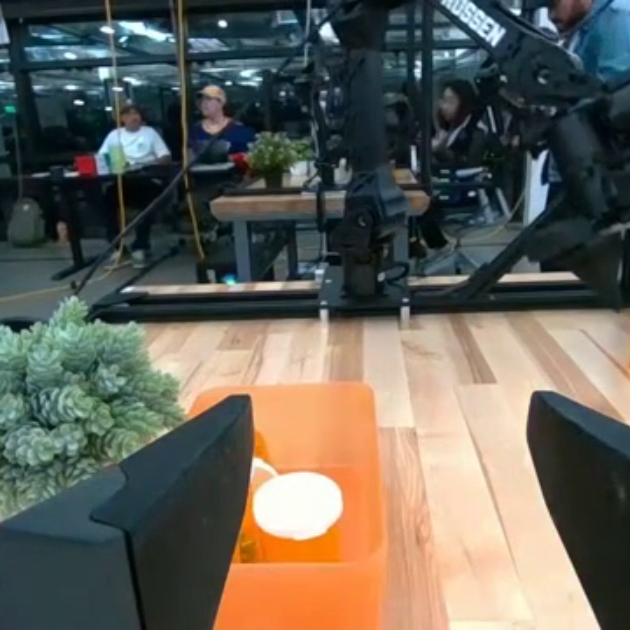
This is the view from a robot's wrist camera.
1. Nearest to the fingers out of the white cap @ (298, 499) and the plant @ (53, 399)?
The white cap
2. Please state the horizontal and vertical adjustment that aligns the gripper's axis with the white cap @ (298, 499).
Left by 3.4 cm / down by 13.0 cm
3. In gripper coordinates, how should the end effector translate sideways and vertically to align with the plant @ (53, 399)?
Left by 17.0 cm / down by 9.0 cm
